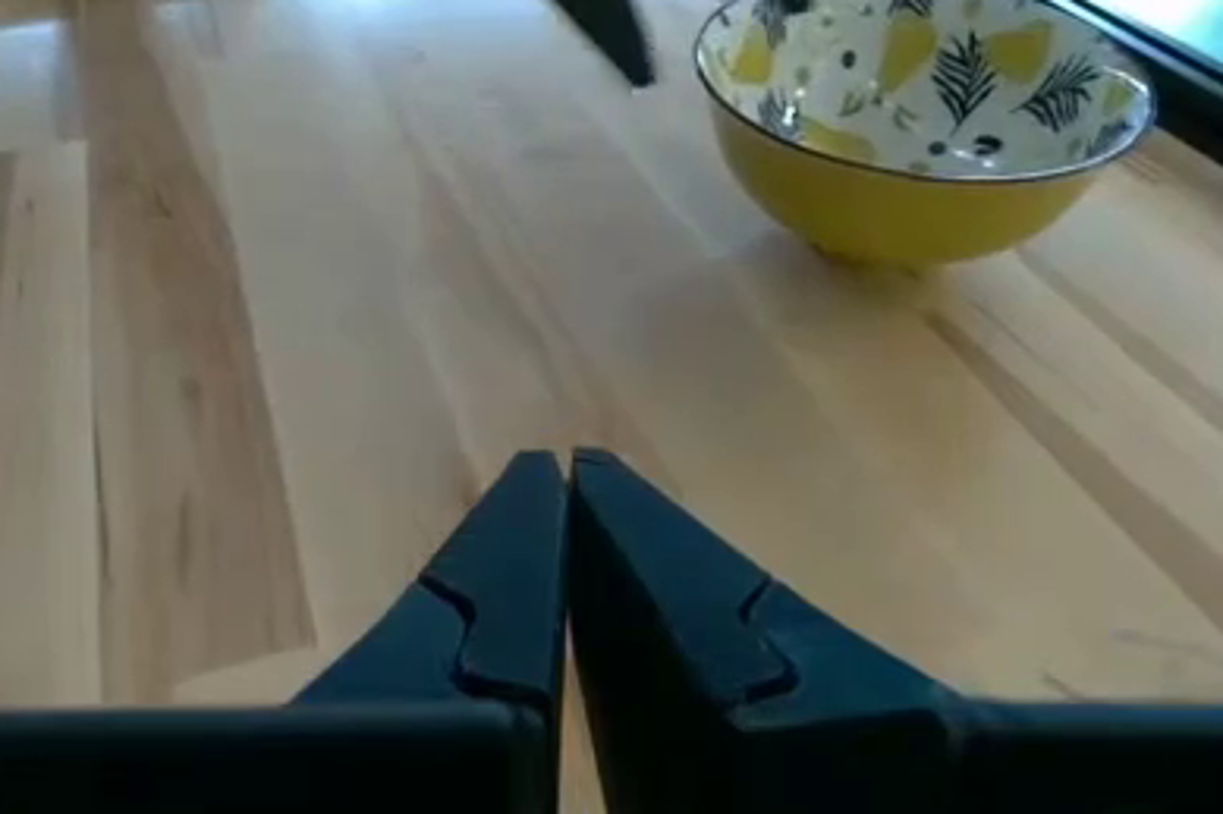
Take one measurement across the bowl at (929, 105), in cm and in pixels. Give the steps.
Real span ~ 10.6 cm
Edge pixels: (714, 109), (1140, 137)
Span in pixels = sqrt((1140 - 714)**2 + (137 - 109)**2) = 427 px
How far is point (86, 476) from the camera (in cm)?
25.0
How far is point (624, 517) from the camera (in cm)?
8.6
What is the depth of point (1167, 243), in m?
0.310
